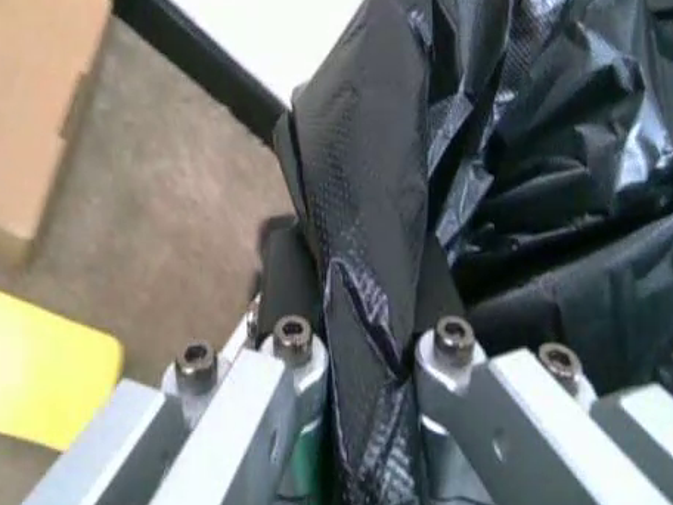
Q: Next, the distance between the surface at 117,160 and the surface at 158,16. Roughly is fine. Reply in plain English.
A: The surface at 158,16 lies at a distance from the surface at 117,160 of about 11 centimeters.
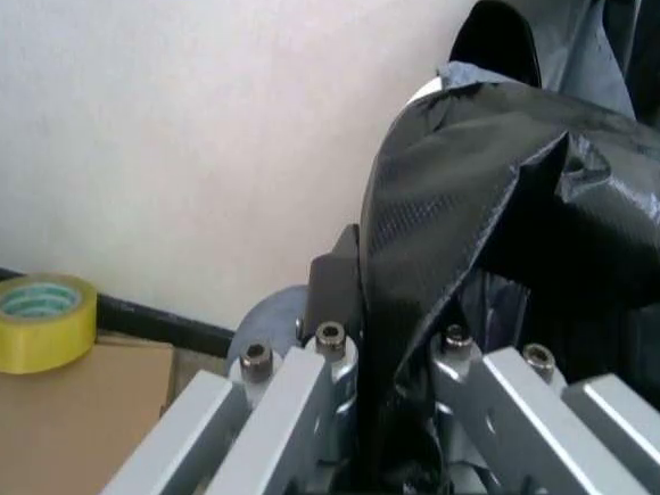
Q: Next, the distance between the surface at 11,399 and the surface at 47,420. Roughly is fine. Reply in plain English.
A: The surface at 47,420 lies at a distance from the surface at 11,399 of about 4 centimeters.
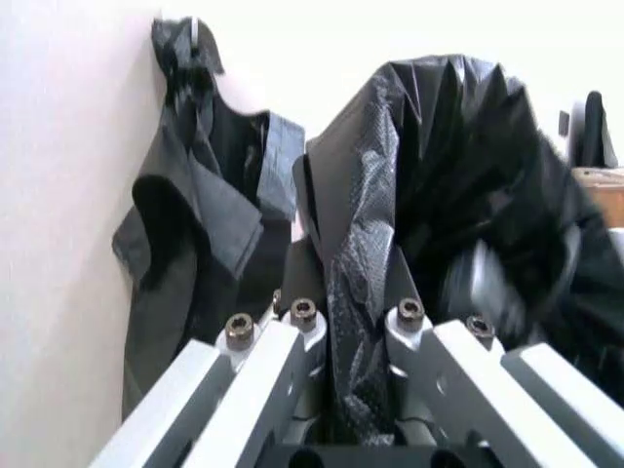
Q: Next, the distance between the surface at 70,36 and the surface at 232,198. Roughly is fine. Reply in plain English.
A: The surface at 232,198 lies at a distance from the surface at 70,36 of about 21 centimeters.
